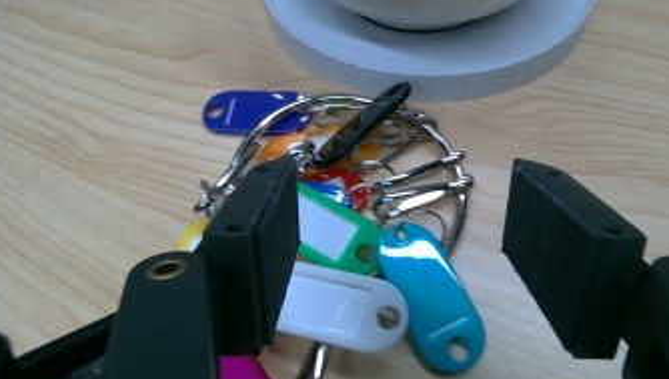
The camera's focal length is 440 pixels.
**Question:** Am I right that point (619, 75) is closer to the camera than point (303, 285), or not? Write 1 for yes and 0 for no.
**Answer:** 0

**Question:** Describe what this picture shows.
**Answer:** A black gripper is reaching over a bunch of colourful plastic tags on a metal ring, lying on a light wooden surface.

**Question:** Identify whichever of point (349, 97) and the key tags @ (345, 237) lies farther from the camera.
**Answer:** point (349, 97)

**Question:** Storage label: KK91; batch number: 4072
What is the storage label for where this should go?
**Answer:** The storage label is KK91.

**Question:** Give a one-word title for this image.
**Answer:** Tags

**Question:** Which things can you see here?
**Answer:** There are colourful plastic key tags, a metal ring with clips, a round white object, a wooden surface and black gripper fingers.

